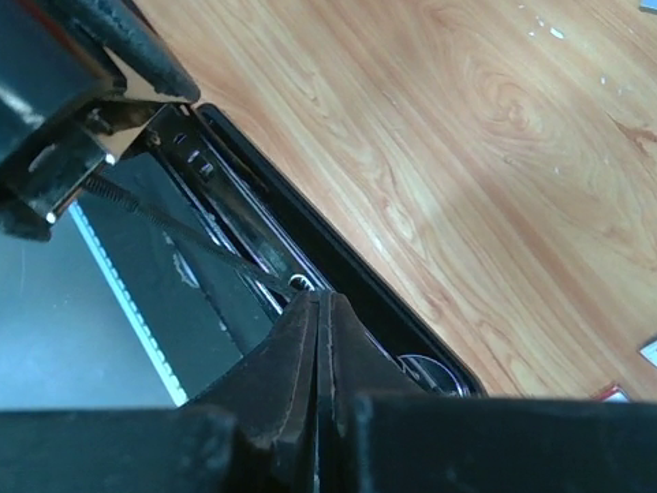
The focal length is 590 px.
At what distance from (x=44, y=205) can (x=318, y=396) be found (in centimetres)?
4.6

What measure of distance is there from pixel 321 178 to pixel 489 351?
0.15 metres

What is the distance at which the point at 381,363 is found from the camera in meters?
0.09

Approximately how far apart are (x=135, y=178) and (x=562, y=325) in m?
0.31

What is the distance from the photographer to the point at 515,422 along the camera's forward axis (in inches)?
1.32

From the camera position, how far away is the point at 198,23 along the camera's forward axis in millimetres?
437

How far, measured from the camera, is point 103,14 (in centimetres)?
8.9

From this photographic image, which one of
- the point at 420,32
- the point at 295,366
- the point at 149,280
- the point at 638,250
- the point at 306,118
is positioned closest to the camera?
the point at 295,366

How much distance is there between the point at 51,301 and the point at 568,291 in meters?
0.39

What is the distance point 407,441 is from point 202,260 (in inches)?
15.45

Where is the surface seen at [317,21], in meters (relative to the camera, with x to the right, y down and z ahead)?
(-0.007, -0.153, 0.396)

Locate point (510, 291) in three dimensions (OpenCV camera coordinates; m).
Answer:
(0.102, 0.025, 0.333)

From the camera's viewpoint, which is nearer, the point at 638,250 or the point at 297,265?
the point at 297,265

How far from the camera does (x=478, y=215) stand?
342mm

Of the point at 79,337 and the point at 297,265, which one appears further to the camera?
the point at 79,337

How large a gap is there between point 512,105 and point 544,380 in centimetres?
15.6

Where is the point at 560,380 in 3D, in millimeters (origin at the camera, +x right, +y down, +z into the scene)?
(125, 72, 319)

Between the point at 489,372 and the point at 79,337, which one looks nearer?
the point at 489,372

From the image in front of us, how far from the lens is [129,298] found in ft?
1.45

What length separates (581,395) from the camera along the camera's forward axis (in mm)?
314

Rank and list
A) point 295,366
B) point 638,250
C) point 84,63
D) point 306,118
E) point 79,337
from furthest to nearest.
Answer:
point 79,337
point 306,118
point 638,250
point 295,366
point 84,63

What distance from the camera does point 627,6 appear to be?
1.038ft

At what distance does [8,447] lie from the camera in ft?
0.11
